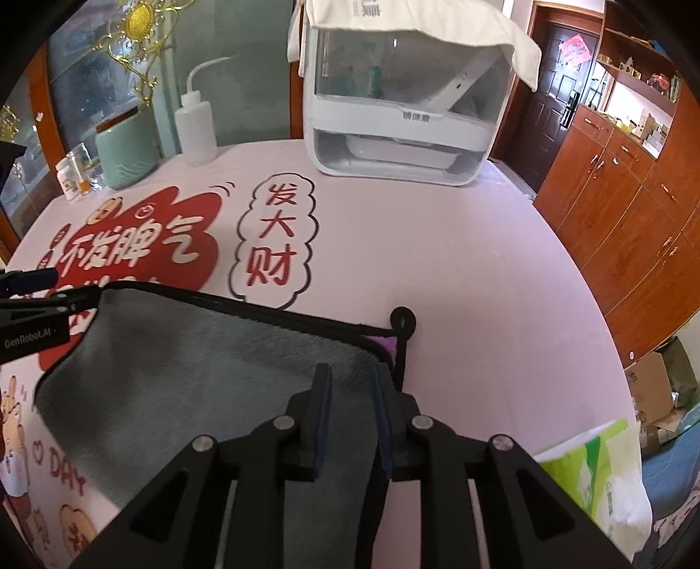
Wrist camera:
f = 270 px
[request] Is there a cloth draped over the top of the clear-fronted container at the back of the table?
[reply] Yes, a pale cloth.
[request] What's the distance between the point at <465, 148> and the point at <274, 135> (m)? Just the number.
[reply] 0.36
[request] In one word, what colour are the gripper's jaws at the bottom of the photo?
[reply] Black
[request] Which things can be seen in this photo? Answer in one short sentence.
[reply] There is a table with a printed cover, a grey cloth, a clear-fronted cabinet, a squeeze bottle, a teal container, a plastic bag, wooden cupboards, a door and black gripper jaws.
